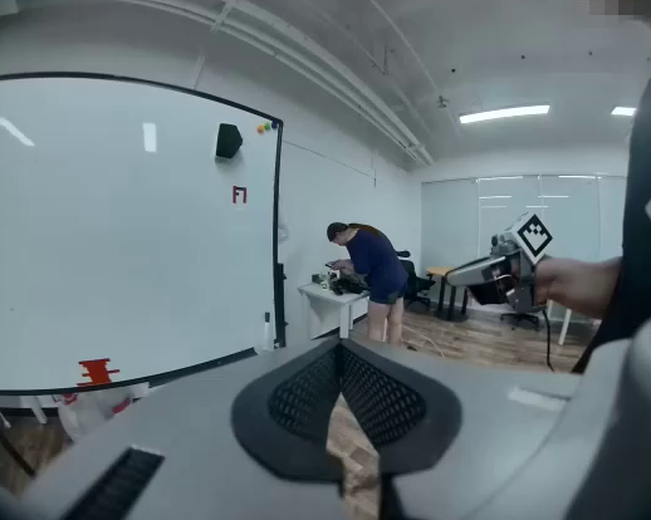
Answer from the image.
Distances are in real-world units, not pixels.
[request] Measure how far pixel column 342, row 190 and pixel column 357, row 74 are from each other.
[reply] Approximately 153.0 cm.
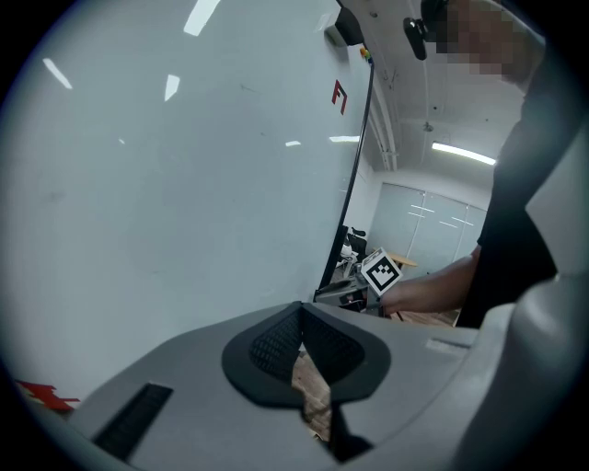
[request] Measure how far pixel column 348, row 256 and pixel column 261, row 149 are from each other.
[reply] Approximately 150.3 cm.
